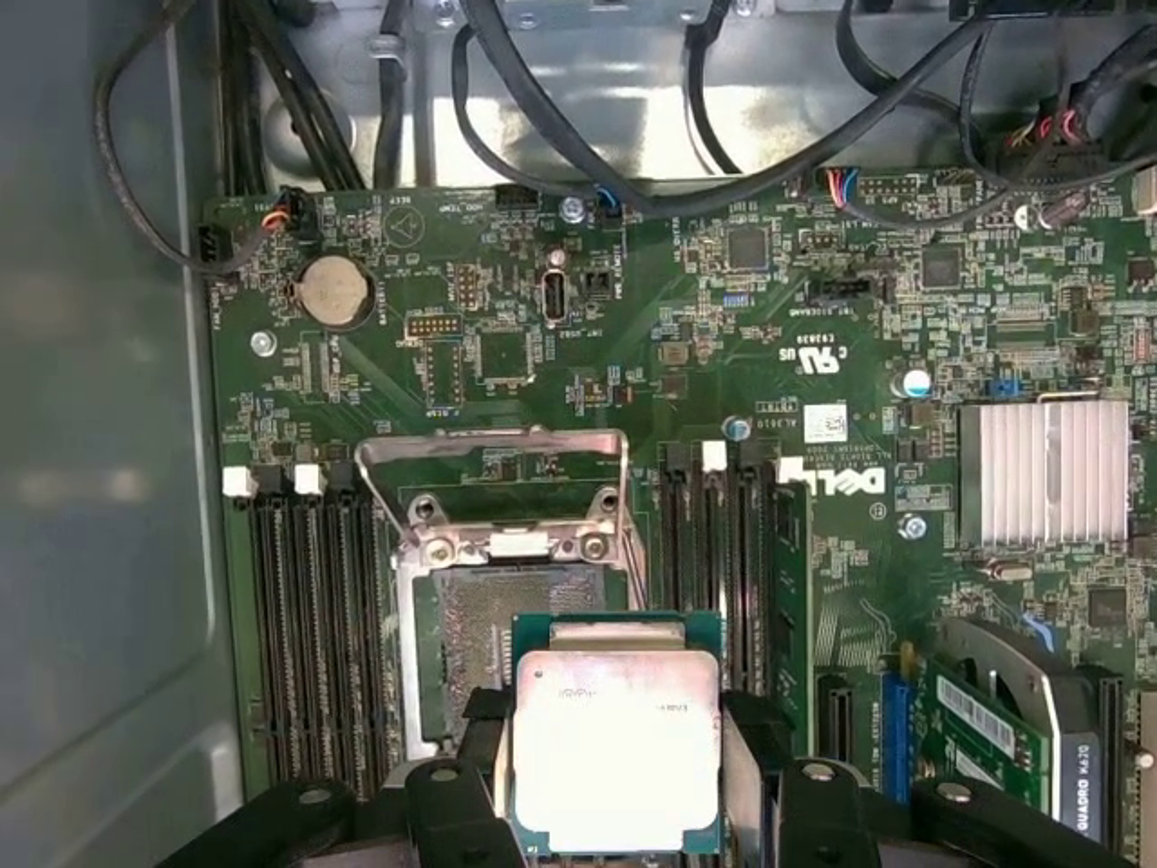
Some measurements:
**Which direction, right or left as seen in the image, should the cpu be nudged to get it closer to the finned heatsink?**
right

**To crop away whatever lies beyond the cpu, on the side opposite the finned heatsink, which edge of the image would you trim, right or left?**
left

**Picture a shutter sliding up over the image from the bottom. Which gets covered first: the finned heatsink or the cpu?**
the cpu

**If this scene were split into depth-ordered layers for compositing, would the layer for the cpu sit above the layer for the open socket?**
yes

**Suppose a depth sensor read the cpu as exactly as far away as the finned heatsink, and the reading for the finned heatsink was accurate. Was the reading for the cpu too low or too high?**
too high

